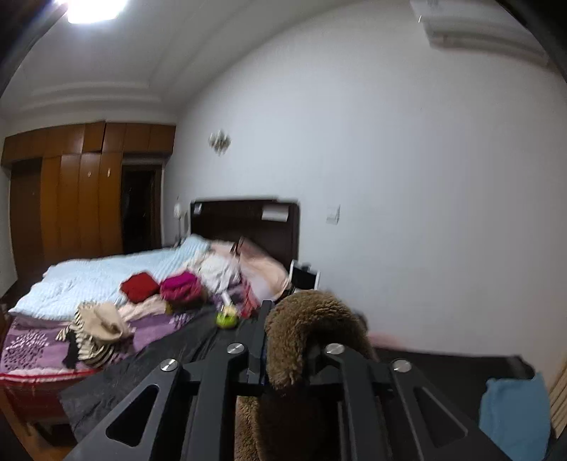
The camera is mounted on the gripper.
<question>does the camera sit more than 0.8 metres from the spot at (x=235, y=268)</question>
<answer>yes</answer>
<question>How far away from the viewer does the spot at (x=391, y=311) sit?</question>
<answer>approximately 1.08 metres</answer>
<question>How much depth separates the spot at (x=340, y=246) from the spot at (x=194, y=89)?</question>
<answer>approximately 1.03 metres</answer>
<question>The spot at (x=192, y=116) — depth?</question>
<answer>approximately 2.48 metres</answer>
